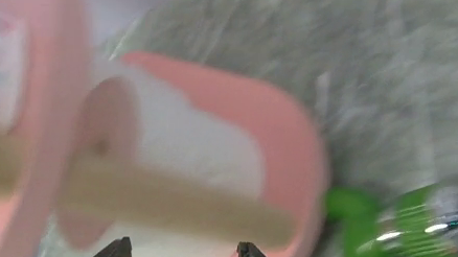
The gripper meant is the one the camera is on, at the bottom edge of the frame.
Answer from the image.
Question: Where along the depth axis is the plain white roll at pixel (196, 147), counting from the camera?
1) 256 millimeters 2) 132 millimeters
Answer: 1) 256 millimeters

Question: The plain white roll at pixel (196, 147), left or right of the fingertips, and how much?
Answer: 3 millimeters right.

